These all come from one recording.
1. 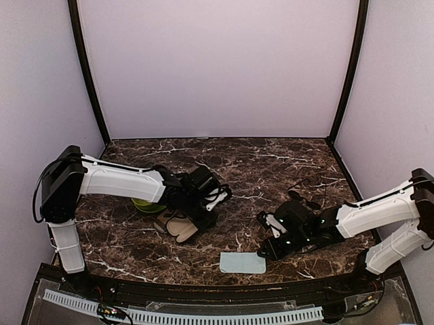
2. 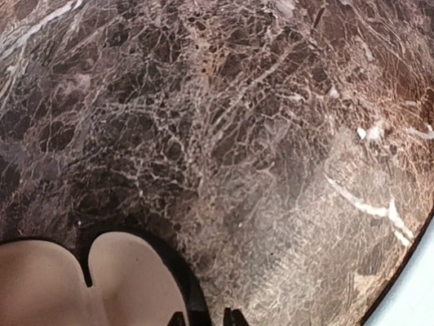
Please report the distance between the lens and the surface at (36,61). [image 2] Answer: The depth is 117 millimetres.
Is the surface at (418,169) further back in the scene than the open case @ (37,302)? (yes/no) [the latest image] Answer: Yes.
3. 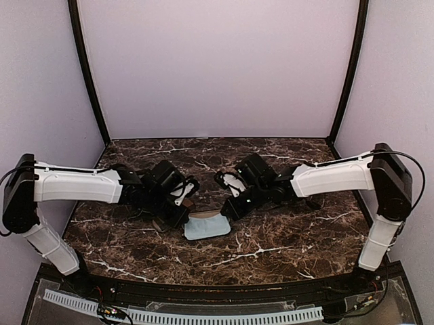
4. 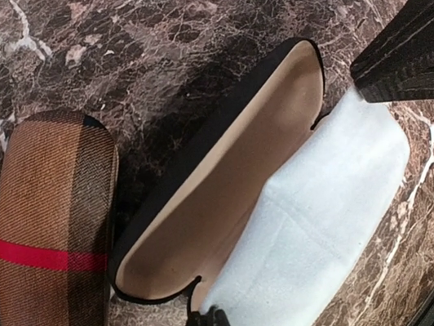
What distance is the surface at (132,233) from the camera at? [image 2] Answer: Roughly 118 millimetres from the viewpoint.
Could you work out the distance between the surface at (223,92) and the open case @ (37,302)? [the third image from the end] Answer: Best guess: 130 millimetres.
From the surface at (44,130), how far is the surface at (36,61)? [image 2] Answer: I get 38 millimetres.
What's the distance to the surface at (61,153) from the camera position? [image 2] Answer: Somewhere near 117 millimetres.
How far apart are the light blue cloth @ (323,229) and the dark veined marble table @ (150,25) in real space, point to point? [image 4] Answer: ~152 millimetres
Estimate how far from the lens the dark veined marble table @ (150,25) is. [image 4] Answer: Roughly 161 millimetres from the viewpoint.
